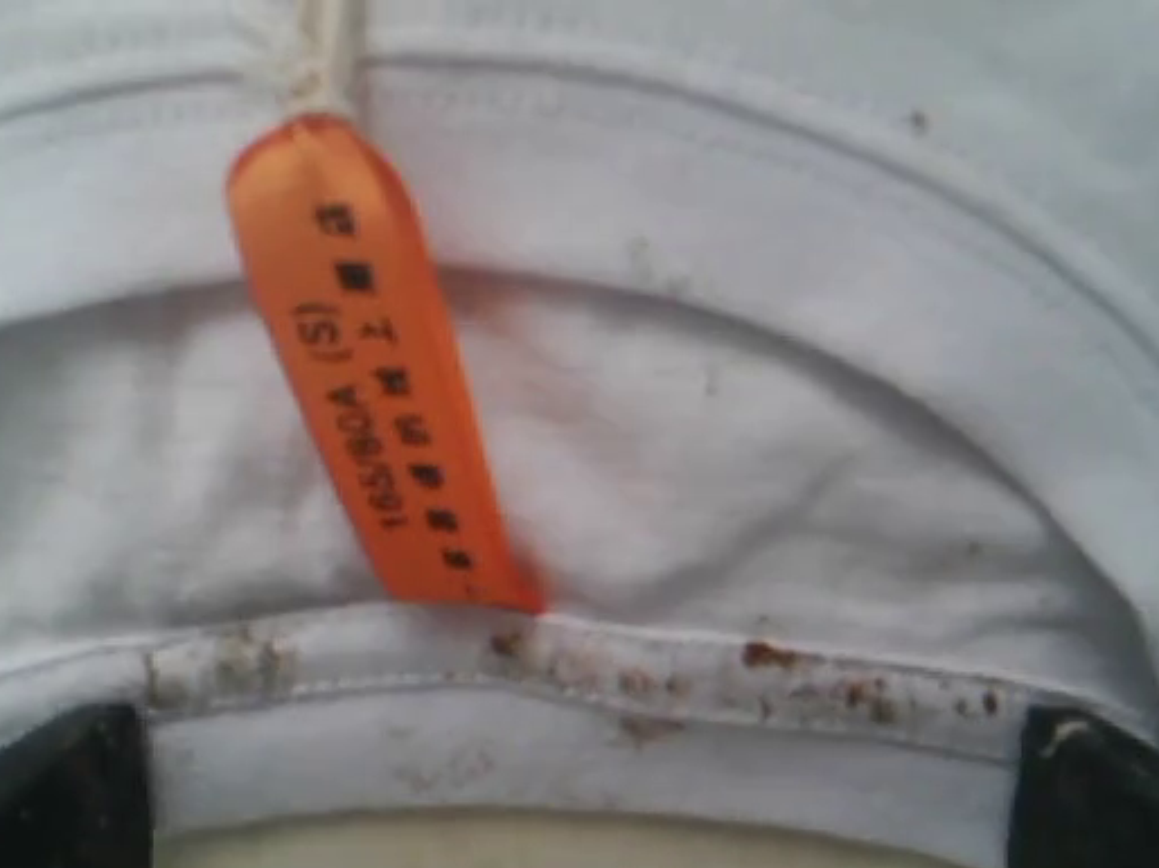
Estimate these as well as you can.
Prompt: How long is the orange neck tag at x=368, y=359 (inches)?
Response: 1.8 in

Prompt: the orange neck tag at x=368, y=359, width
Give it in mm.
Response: 14 mm

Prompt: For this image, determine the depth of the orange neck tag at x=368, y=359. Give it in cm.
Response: 9.5 cm

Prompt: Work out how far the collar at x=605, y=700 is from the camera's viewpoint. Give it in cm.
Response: 11.5 cm

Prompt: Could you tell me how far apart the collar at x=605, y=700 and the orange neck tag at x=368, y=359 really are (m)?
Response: 0.044 m

